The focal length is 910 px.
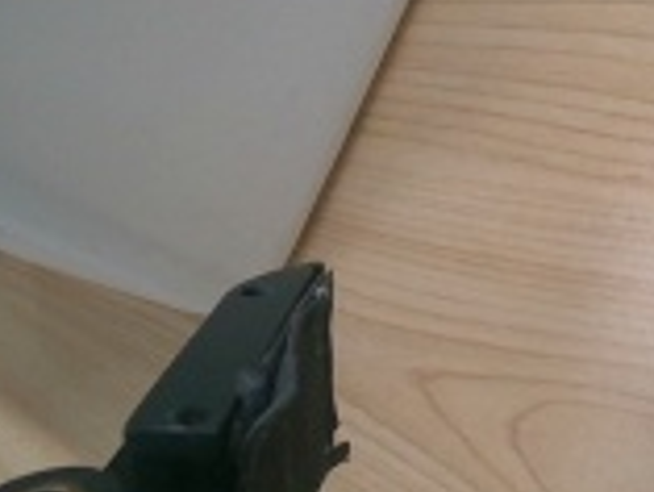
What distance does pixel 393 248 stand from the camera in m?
0.232

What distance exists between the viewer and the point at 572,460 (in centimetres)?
17.1

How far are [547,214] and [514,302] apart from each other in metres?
0.022

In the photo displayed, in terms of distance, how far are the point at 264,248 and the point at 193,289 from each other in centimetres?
2.1

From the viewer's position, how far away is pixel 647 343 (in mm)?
171

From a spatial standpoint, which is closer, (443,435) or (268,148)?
(443,435)

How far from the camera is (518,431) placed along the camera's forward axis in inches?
7.20

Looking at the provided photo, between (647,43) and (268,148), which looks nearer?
(647,43)

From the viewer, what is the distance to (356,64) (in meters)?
0.254

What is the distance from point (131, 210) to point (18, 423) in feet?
0.440

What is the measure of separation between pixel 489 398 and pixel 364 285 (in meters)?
0.054

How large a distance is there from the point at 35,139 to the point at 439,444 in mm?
106

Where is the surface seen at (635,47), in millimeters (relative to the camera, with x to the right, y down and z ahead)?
(72, -47, 204)

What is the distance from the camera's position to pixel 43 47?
0.650ft

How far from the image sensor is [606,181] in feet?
0.637

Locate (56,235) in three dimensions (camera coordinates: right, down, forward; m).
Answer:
(-0.059, -0.002, 0.215)

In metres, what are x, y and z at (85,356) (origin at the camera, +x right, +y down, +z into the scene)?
(-0.076, 0.036, 0.311)

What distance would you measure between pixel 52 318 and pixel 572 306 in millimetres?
209

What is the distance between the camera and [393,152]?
0.247 m

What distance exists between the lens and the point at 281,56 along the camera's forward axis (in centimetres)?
23.7
